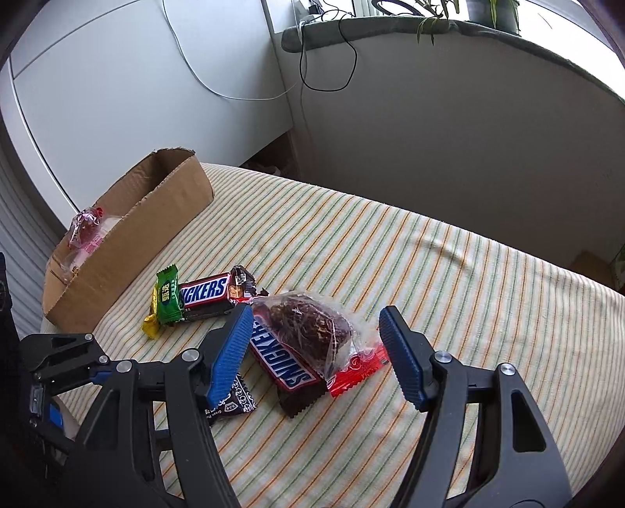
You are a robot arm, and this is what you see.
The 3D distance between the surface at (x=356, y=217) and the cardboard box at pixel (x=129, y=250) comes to 0.22 meters.
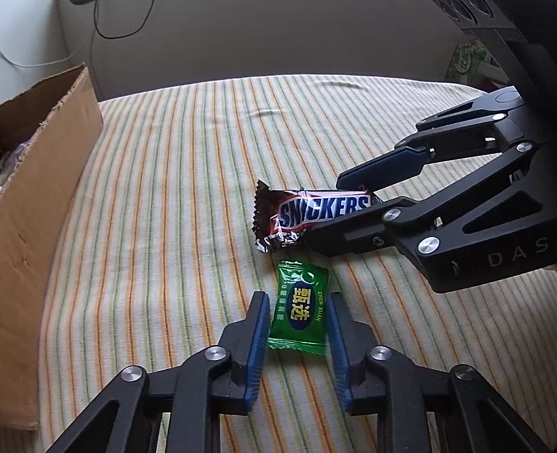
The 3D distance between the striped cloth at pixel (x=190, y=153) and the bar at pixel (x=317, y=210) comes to 0.11 meters.
